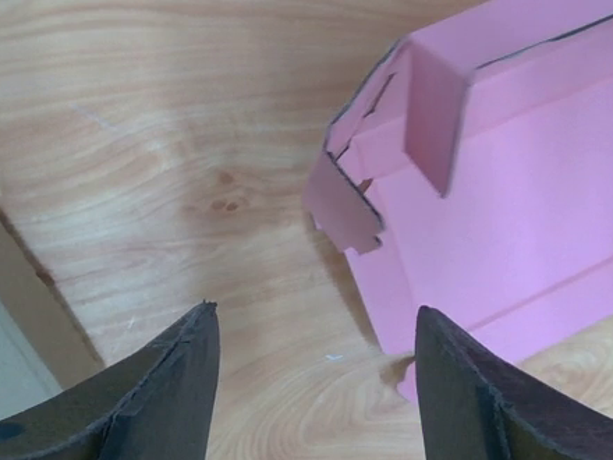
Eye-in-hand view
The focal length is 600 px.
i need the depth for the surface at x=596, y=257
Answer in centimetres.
About 25.7 cm
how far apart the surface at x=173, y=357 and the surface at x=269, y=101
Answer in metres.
About 0.156 m
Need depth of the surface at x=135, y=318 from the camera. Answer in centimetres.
About 23.9 cm
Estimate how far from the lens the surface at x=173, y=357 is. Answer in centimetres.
About 10.6 cm
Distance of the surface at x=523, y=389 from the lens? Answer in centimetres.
About 9.3 cm
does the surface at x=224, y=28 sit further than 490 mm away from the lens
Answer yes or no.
No
